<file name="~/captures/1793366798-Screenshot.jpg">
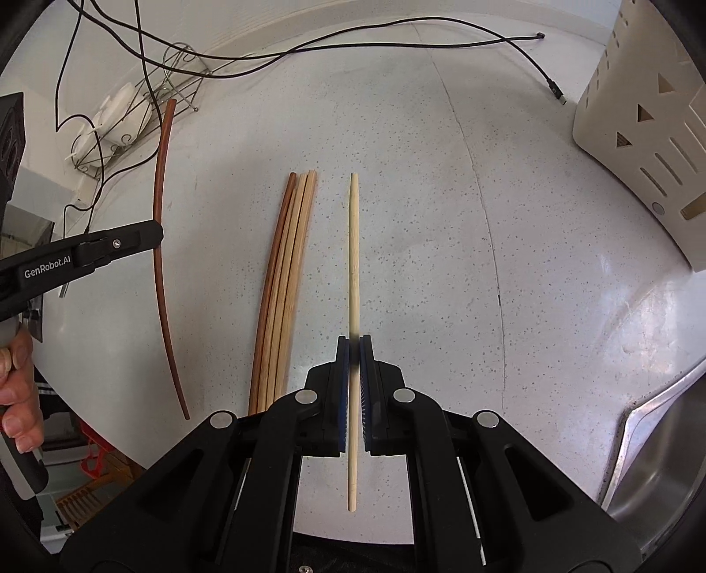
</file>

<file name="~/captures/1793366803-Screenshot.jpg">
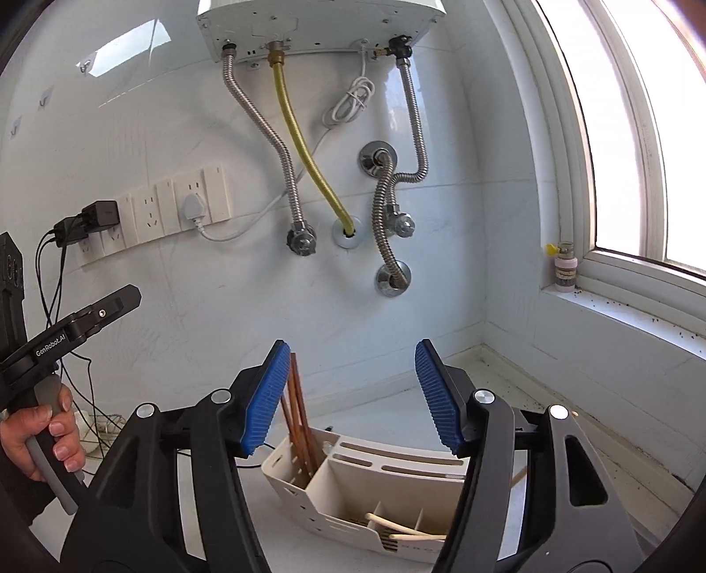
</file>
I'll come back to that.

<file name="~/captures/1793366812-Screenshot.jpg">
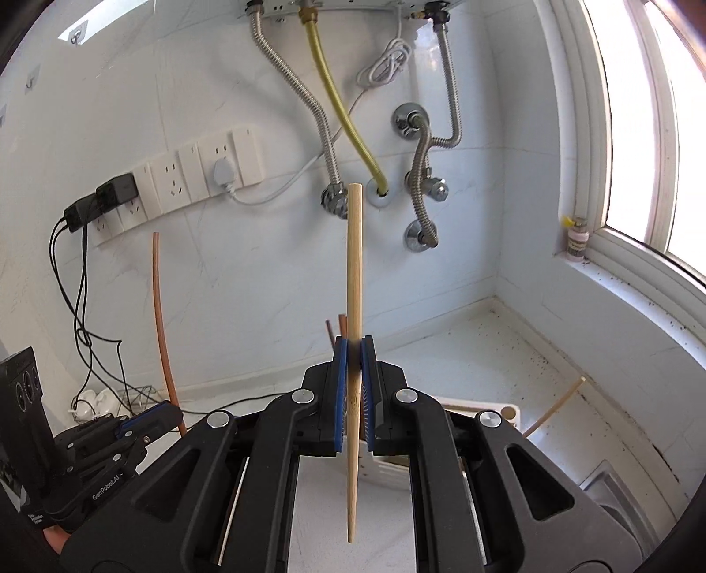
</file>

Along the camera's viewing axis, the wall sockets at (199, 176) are 33.4 centimeters out.
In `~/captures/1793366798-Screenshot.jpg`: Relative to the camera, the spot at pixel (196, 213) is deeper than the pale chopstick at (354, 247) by 9.7 centimeters.
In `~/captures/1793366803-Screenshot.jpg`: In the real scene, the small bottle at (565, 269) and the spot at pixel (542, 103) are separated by 29.6 centimeters, point to point.
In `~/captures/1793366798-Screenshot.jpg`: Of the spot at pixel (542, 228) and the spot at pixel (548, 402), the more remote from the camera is the spot at pixel (542, 228).
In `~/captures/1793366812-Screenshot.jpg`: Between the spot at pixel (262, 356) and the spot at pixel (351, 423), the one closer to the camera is the spot at pixel (351, 423).
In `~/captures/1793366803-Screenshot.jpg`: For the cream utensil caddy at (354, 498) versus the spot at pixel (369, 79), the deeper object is the spot at pixel (369, 79).
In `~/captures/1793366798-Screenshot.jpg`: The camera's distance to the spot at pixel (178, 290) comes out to 21.7 centimeters.
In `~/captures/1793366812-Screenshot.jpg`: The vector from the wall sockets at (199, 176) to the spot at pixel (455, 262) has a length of 50.2 centimeters.
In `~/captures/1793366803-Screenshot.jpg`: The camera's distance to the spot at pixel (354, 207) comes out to 42.9 centimeters.
